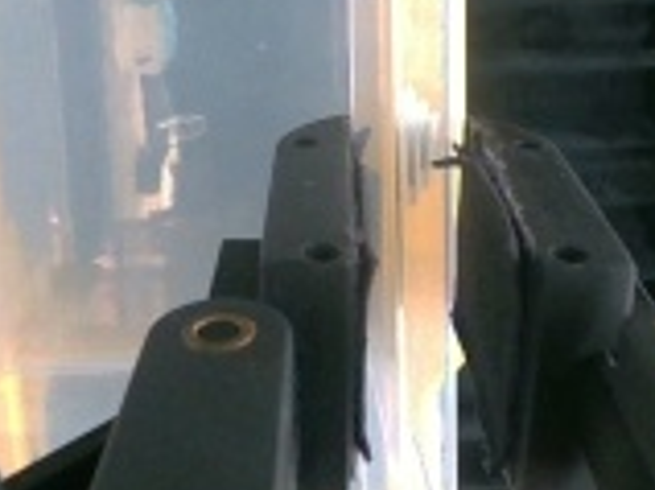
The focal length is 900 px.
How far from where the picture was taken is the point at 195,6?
0.185 metres

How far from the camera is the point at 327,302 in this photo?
8.2cm

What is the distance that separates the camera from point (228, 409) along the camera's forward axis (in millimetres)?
66

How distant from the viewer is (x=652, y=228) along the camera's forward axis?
7.031ft

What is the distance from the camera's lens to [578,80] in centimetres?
205.2

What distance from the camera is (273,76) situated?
0.188 metres

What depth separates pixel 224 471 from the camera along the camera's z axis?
6.0cm

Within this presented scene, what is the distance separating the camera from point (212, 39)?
0.612 feet
